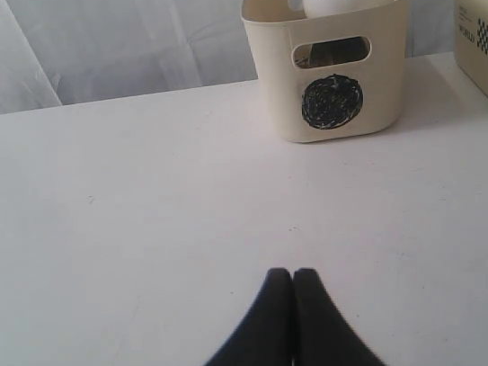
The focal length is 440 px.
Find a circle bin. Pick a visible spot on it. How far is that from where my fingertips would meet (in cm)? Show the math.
Where the fingertips would meet: pixel (292, 300), depth ≈ 12.0 cm
Circle bin: pixel (330, 71), depth ≈ 45.0 cm
Forward = object depth − fingertip depth = 45.0 − 12.0 = 33.0 cm
Right of the fingertips ≈ 4.3 cm
Down from the fingertips ≈ -14.5 cm
Distance = √(forward² + right² + down²) = √(33.0² + 4.3² + (-14.5)²) = 36.3 cm
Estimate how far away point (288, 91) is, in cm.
46.5
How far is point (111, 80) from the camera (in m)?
0.78
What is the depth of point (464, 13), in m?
0.55
